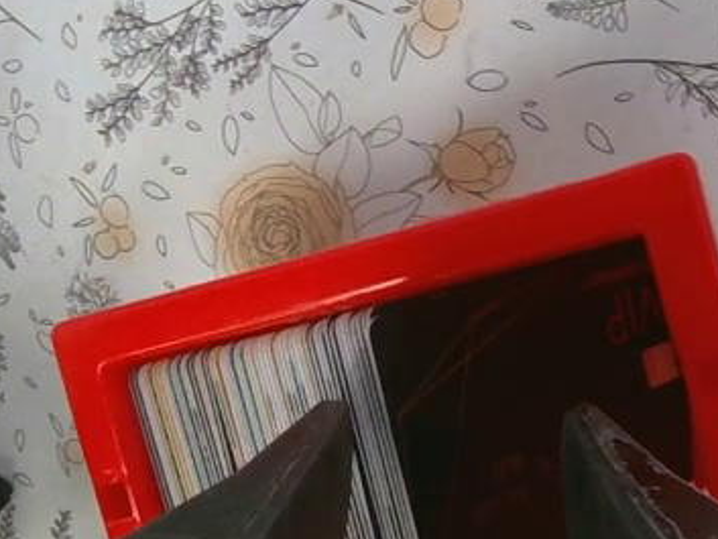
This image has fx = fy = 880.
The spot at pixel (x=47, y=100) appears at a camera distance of 0.260 meters.
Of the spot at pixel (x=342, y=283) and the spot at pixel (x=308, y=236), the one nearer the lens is the spot at pixel (x=342, y=283).
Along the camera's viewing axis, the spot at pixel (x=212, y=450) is 0.164 meters out.
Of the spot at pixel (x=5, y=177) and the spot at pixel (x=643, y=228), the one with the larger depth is the spot at pixel (x=5, y=177).
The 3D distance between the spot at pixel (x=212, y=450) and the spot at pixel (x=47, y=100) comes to 0.139 meters.
